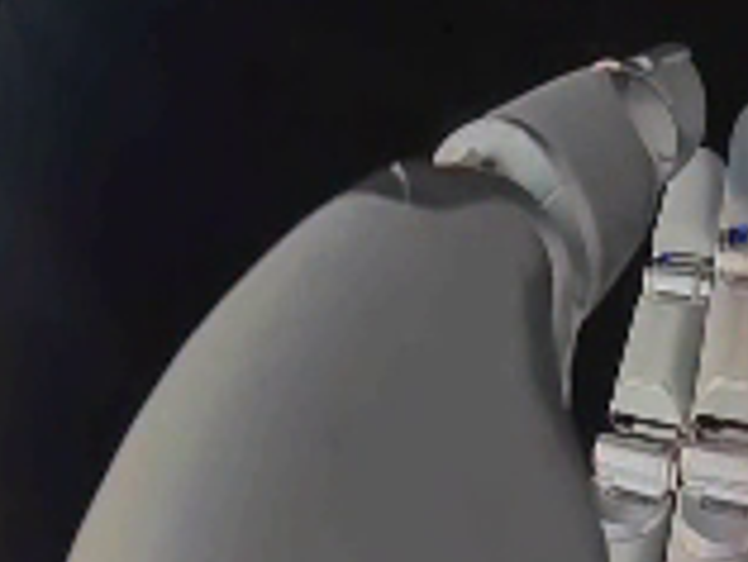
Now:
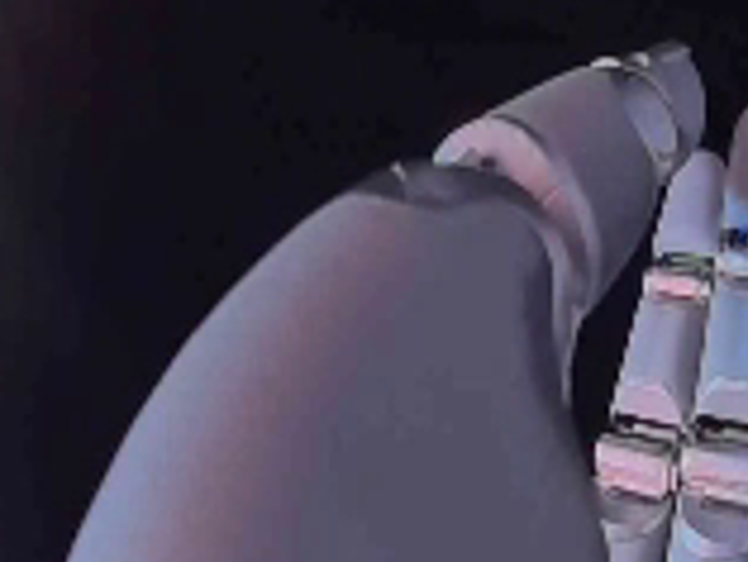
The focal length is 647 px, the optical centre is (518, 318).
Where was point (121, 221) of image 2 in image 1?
[126, 217]
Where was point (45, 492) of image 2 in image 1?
[50, 488]
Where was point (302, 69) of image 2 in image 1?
[308, 66]
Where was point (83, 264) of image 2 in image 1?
[88, 260]
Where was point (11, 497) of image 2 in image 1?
[16, 493]
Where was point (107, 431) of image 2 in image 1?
[112, 427]
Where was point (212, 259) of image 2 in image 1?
[217, 256]
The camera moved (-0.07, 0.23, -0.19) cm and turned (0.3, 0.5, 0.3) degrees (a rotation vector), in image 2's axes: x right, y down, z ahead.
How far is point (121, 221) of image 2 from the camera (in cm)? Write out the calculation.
Same point in image 1: (126, 217)
Lens distortion: too large to triangulate
Depth by eye: about 77.3 cm
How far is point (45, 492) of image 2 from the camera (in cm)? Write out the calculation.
Same point in image 1: (50, 488)
Lens distortion: too large to triangulate
Depth by eye: about 71.9 cm
